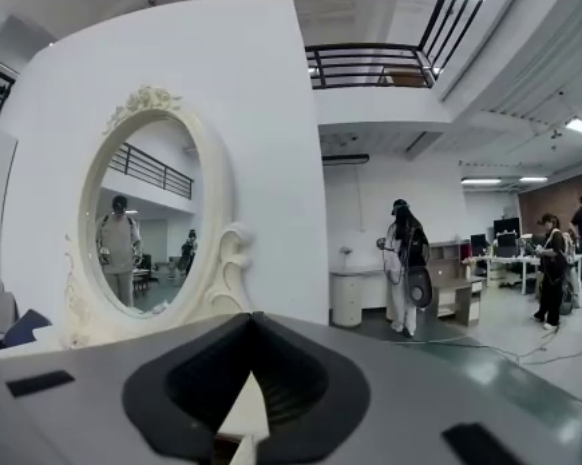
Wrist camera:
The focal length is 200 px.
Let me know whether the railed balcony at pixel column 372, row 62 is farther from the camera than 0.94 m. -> Yes.
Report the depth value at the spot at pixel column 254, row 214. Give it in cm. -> 43 cm, roughly.
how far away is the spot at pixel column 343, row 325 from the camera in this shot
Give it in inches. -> About 109 in.
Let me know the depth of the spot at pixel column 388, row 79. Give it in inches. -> It's roughly 86 in from the lens.
